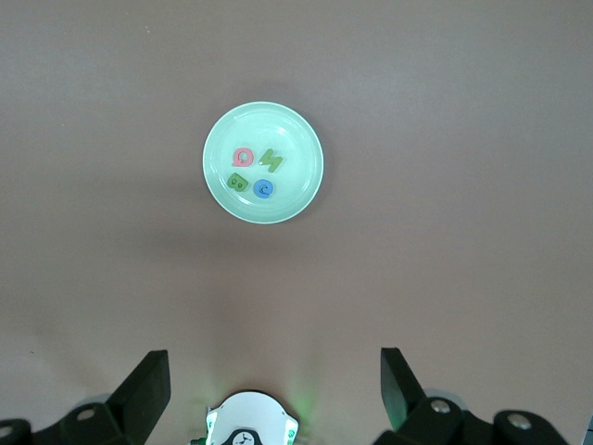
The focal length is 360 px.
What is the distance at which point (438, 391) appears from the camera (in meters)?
0.706

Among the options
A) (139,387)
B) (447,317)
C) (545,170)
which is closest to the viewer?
(139,387)

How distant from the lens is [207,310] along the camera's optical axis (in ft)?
2.241

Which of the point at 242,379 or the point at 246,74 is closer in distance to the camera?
the point at 246,74

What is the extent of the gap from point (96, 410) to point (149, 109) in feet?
1.897

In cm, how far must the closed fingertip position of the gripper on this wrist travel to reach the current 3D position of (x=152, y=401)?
5.4

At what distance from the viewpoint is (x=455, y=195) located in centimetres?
60.7

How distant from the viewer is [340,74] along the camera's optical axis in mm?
568

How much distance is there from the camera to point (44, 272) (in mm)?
678

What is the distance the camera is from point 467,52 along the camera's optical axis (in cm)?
55.1

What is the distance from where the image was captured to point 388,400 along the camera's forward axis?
0.132 m

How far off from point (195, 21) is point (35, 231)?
1.555 ft

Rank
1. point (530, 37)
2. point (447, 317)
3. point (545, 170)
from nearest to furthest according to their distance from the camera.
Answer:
point (530, 37) → point (545, 170) → point (447, 317)

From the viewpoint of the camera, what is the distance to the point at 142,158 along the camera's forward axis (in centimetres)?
61.5

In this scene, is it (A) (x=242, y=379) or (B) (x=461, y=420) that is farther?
(A) (x=242, y=379)

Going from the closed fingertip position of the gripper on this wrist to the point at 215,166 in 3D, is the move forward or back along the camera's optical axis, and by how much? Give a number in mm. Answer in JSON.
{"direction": "forward", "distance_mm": 436}

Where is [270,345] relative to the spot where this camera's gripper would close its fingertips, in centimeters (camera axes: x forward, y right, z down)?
(53.2, -4.5, 17.6)

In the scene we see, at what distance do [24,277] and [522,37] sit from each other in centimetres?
96.2

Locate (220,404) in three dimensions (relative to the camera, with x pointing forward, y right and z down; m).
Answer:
(0.737, -0.161, 0.374)

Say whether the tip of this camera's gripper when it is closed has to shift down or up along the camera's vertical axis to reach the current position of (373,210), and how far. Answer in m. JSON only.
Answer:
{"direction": "up", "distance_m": 0.082}

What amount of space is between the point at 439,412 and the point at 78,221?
70.6cm

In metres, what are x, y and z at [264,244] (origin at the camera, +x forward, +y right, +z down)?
(0.644, -0.061, 0.036)

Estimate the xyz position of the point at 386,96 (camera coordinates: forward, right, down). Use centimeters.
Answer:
(57.3, 14.1, -20.4)

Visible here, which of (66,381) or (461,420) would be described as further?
(66,381)

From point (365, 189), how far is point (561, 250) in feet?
1.196

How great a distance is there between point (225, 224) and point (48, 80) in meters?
0.375

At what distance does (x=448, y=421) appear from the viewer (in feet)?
0.318
